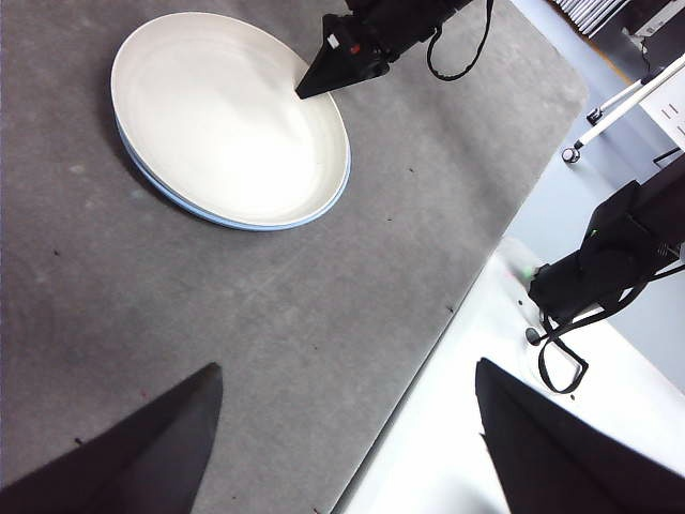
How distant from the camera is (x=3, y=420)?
26.9 centimetres

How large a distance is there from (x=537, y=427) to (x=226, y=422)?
0.28 metres

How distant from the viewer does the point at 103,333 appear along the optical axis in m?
0.31

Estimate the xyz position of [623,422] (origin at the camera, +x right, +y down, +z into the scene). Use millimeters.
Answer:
(287, 174, 514)

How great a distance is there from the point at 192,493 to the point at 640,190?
0.44m

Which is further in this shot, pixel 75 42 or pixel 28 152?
pixel 75 42

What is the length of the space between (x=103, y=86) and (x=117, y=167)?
7.8 cm

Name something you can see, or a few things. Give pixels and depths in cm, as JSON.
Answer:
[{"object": "blue plate", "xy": [145, 165], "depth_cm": 35.5}, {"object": "white plate", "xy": [226, 112], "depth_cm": 43.7}]

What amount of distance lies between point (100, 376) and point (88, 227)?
104 mm

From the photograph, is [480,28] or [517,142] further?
[480,28]

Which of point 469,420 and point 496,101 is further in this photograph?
point 496,101

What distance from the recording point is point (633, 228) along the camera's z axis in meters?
0.41

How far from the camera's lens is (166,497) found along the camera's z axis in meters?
0.09

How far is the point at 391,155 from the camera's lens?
524mm

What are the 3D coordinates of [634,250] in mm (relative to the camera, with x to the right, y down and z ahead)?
(237, -6, 409)

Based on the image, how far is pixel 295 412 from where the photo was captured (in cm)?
35.1

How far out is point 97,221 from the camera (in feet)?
1.12

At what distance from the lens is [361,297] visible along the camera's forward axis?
42.4cm
